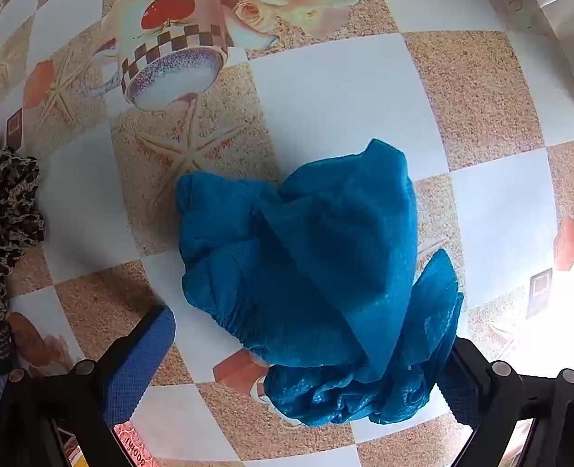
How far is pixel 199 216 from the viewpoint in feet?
0.287

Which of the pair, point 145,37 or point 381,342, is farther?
point 145,37

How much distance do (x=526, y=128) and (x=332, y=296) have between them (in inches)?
4.80

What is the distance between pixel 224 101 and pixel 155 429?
173mm

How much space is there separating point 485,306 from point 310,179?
100 millimetres

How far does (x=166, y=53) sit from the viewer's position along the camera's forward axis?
0.306 feet

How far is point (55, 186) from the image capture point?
4.05 inches

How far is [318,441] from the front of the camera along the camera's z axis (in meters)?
0.119

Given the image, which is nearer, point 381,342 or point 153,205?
point 381,342

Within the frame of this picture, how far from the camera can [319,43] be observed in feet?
0.302

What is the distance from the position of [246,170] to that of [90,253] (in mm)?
82

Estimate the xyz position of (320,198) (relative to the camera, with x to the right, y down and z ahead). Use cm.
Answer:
(0.9, -1.0, 7.9)

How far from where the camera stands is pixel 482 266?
102mm

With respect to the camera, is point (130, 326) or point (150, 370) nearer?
point (150, 370)

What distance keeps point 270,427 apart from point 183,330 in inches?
2.65

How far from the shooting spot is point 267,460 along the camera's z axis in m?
0.123

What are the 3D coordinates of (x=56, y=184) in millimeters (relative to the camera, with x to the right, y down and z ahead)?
(-112, -23, 103)

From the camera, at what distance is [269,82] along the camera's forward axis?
0.312 feet

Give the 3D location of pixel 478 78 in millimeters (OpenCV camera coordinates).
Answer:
(84, -68, 90)

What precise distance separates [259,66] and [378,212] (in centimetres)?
7.2

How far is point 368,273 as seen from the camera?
6.8cm
